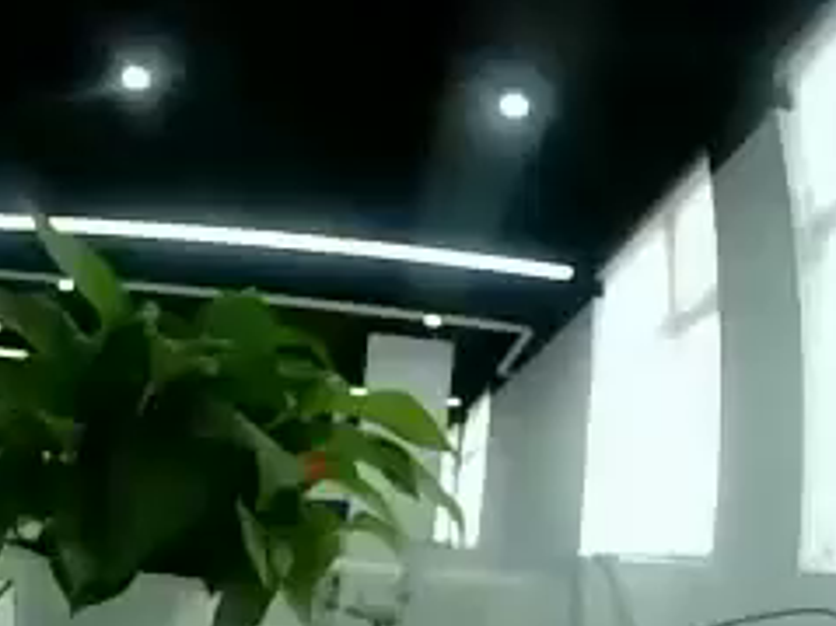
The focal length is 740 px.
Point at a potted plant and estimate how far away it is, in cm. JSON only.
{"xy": [183, 463], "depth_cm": 37.5}
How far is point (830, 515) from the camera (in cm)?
184.6
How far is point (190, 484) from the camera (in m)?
0.377
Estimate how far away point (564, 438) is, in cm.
477.3
